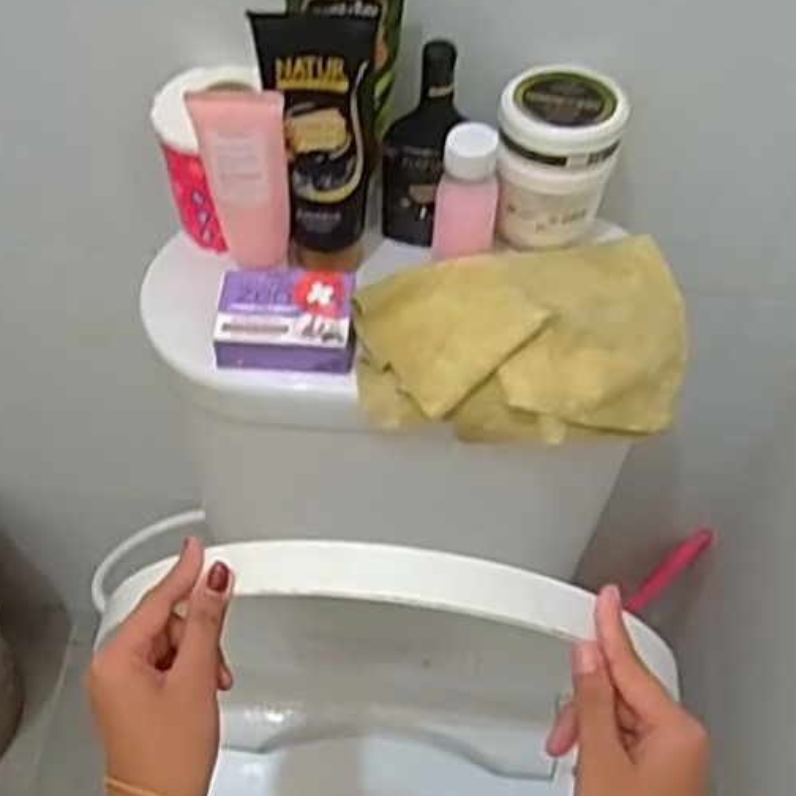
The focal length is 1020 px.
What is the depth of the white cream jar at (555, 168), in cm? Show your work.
Edge pixels: (560, 65), (560, 247)
Actual size ≈ 12.2 cm
Size in pixels = 247 − 65 = 182 px
Depth = focal length × actual size / size in pixels = 1020 × 12.2 / 182 = 68.4 cm
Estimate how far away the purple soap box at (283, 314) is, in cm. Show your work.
Edge pixels: (213, 330), (352, 330)
Actual size ≈ 9.3 cm
Size in pixels = 352 − 213 = 139 px
Depth = focal length × actual size / size in pixels = 1020 × 9.3 / 139 = 68.2 cm
